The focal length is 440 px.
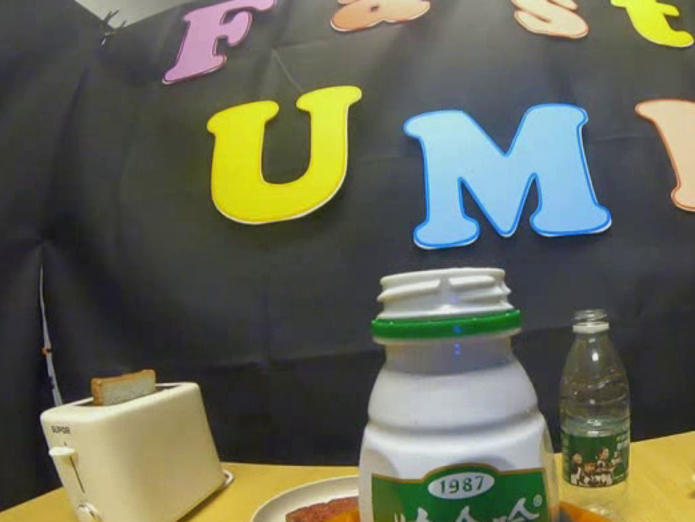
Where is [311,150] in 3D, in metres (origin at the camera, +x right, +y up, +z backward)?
(-0.074, 0.229, -0.774)

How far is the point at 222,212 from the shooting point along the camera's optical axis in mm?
771

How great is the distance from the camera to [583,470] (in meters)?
0.24

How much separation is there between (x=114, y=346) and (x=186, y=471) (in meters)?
0.45

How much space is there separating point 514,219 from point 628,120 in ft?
1.19

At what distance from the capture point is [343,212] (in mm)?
728

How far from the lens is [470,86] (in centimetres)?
75.9

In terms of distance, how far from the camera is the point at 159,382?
723mm

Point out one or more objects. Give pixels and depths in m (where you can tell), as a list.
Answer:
- clear water bottle [595,403]
- white plate [275,517]: 0.317 m
- cream toaster [134,462]: 0.356 m

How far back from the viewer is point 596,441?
241mm

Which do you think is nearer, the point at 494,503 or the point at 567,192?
the point at 494,503

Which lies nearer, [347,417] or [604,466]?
[604,466]

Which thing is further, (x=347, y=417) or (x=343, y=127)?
(x=343, y=127)

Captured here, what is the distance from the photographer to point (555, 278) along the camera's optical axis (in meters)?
0.64

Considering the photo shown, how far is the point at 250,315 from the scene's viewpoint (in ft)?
2.33

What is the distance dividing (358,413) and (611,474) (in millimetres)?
451

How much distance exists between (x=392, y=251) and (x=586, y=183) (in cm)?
36.2

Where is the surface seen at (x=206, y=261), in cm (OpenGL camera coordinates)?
(-25.3, 0.9, -75.3)
